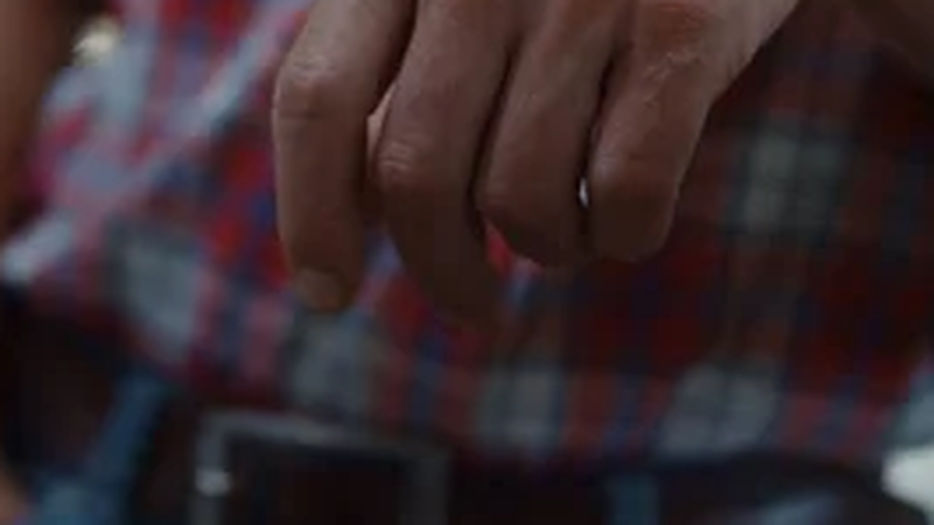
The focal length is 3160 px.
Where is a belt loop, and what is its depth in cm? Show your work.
Pixel: (124, 442)
Edges: (103, 516), (148, 372)
Size in the image = √((148 - 103)² + (516 - 372)²) = 151 px
Real size ≈ 5.1 cm
Depth = focal length · real size / size in the image = 3160 · 5.1 / 151 = 106.7 cm
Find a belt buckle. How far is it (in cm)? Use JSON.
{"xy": [323, 442], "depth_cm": 99.4}
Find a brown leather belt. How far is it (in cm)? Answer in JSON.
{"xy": [463, 512], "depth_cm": 98.5}
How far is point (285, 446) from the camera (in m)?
1.003
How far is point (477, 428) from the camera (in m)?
0.978
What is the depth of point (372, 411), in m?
0.996
